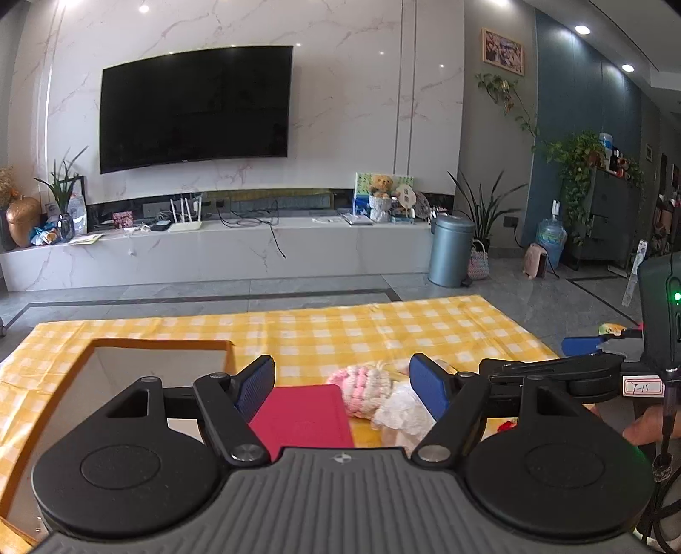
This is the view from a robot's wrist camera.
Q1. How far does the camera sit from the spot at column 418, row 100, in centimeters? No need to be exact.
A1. That's 171 cm.

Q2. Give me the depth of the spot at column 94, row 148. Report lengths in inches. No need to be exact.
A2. It's about 54 in away.

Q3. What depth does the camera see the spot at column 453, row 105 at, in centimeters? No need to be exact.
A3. 176 cm from the camera.

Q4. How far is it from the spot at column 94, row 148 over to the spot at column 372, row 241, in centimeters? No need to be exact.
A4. ~182 cm

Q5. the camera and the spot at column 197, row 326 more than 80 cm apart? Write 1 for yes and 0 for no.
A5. 0

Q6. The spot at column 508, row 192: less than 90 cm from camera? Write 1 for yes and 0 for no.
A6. 0

